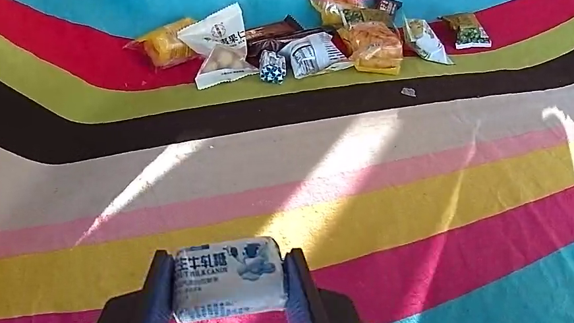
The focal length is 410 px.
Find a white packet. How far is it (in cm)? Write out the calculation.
Pixel: (230, 277)
Endpoints: (220, 242), (232, 315)
Size in pixels = √((232 - 220)² + (315 - 242)²) = 74 px
Physical size ≈ 2.1 cm
Depth = focal length × physical size / size in pixels = 410 × 2.1 / 74 = 11.6 cm
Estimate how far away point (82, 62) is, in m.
0.338
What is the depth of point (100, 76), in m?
0.346
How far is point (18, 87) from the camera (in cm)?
27.0
